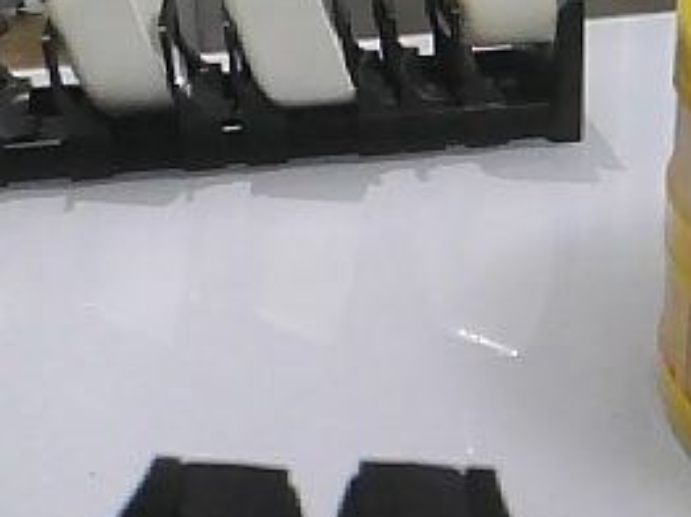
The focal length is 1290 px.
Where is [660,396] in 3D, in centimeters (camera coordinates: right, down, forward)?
(11.3, 5.0, 46.8)

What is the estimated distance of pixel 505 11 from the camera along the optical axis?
0.692 meters

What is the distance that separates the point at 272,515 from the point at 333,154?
0.601 meters

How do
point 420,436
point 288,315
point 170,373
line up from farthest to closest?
point 288,315 > point 170,373 > point 420,436

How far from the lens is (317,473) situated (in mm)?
437

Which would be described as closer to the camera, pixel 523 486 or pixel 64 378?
pixel 523 486

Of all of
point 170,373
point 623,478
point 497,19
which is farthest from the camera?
point 497,19

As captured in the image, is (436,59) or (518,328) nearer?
(518,328)

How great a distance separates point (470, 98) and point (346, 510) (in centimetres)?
61.7

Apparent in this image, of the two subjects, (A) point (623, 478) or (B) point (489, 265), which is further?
(B) point (489, 265)

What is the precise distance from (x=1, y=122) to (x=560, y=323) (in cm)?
35.0

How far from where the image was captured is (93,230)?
2.086ft

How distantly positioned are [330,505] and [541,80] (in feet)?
1.157

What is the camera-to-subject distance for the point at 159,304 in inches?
22.09

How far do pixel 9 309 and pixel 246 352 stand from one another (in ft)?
0.387

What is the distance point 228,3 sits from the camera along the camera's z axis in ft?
2.225

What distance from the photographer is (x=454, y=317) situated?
0.533 meters

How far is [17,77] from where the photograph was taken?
2.542 ft

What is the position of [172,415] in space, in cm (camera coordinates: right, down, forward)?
(-6.4, 5.8, 47.6)

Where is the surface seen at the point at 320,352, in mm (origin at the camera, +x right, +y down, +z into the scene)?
(-10, 37, 515)

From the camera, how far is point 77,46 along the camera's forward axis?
26.69 inches

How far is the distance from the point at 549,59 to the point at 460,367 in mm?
261

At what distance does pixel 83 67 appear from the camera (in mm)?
684
